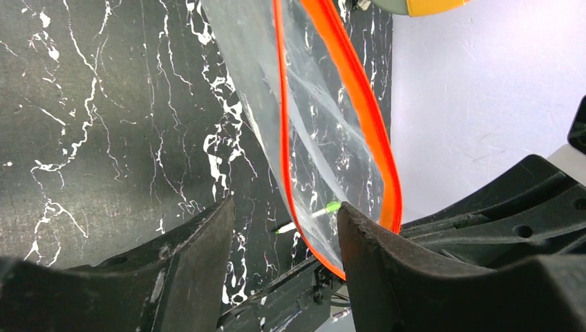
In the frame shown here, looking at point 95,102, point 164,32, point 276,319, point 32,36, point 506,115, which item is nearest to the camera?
point 32,36

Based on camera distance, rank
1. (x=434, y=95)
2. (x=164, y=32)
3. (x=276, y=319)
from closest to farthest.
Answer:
(x=164, y=32) < (x=276, y=319) < (x=434, y=95)

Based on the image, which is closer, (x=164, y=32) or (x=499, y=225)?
(x=499, y=225)

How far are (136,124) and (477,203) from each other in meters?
0.27

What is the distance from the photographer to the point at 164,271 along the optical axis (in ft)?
0.23

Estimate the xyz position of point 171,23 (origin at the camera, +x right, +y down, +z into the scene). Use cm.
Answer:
(-10.8, -13.4, 27.5)

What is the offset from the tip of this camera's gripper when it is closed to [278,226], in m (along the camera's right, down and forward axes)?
(-0.011, 0.063, 0.276)

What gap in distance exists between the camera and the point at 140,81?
25.9 cm

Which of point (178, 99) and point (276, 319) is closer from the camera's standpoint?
point (178, 99)

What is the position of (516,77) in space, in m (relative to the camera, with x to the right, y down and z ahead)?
(0.457, -0.182, 0.589)

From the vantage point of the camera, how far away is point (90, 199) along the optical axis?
23.6 centimetres

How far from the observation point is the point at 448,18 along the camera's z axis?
2.121 feet

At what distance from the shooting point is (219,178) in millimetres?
335

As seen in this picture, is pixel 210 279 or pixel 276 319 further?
pixel 276 319

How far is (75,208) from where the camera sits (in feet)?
0.75

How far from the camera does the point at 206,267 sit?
0.340ft

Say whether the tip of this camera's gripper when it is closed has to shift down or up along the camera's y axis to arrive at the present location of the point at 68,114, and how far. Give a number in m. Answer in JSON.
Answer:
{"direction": "up", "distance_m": 0.059}

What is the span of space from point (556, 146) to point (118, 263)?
0.75 meters

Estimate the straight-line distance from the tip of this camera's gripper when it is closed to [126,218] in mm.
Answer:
179

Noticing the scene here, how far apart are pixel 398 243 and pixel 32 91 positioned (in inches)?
9.81

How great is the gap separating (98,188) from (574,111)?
0.76 m

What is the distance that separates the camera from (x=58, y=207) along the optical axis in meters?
0.22

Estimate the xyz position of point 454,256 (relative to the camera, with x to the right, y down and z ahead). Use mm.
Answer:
(103, 54, 183)

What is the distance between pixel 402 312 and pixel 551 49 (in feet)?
2.37

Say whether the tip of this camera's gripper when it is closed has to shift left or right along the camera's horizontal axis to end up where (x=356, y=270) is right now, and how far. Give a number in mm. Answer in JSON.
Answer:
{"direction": "right", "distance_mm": 26}

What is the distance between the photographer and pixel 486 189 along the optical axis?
0.657ft

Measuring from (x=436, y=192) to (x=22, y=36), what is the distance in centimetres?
76.6
